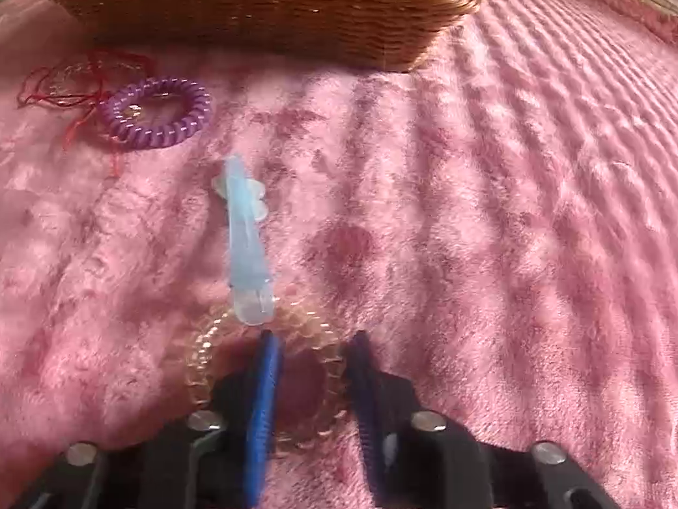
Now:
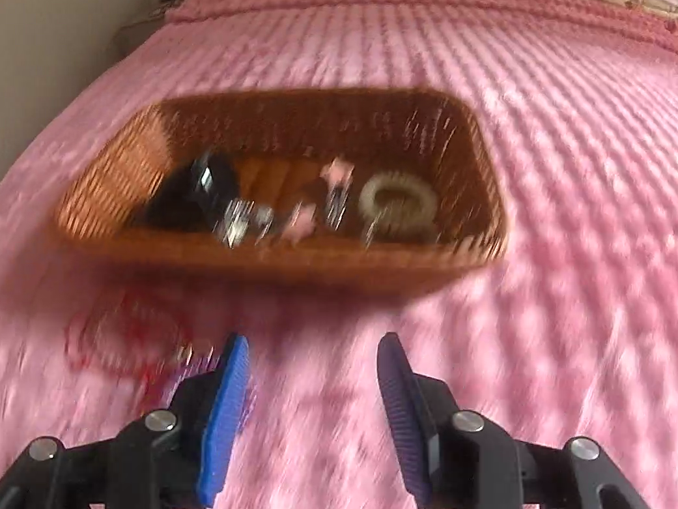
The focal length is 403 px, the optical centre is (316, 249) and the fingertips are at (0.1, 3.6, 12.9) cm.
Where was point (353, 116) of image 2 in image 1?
out of view
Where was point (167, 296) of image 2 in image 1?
[133, 53]
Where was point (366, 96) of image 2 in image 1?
out of view
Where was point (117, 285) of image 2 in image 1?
[83, 52]
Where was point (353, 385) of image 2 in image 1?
[315, 109]
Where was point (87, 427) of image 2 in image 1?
[18, 146]
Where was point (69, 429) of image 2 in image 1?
[0, 152]
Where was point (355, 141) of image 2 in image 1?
out of view
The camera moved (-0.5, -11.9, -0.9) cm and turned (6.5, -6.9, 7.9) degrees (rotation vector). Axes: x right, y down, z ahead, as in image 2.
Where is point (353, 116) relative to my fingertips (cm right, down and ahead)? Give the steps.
In image 1: out of view, so can't triangulate
Depth ≈ 31.6 cm
Right of the camera ≈ 3.1 cm
Down from the camera ≈ -10.9 cm
Offset = (right, down, depth) - fingertips = (3.1, -10.9, 31.6) - (0.1, 3.6, 12.9) = (3.0, -14.5, 18.7) cm
Would the fingertips close on that exact spot? no
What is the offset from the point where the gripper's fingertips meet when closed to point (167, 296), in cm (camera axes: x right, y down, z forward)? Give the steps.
In image 1: (133, 53)
Lens distortion: too large to triangulate
Depth ≈ 25.8 cm
Right of the camera ≈ -10.1 cm
Down from the camera ≈ 3.2 cm
Offset = (right, down, depth) - fingertips = (-10.1, 3.2, 25.8) - (0.1, 3.6, 12.9) = (-10.2, -0.4, 12.9) cm
Would the fingertips close on that exact spot? no
